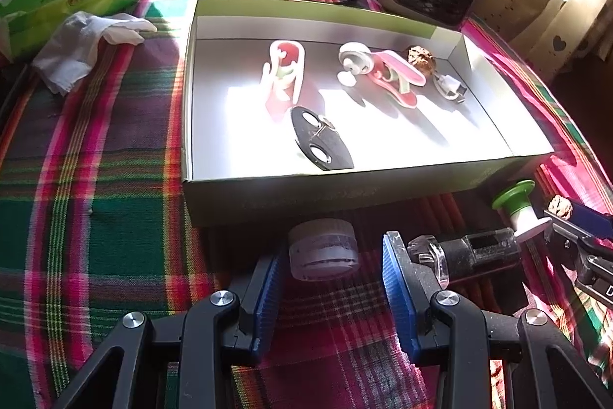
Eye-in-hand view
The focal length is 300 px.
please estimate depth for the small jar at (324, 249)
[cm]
approximately 10.6 cm
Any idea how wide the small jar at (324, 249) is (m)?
approximately 0.026 m
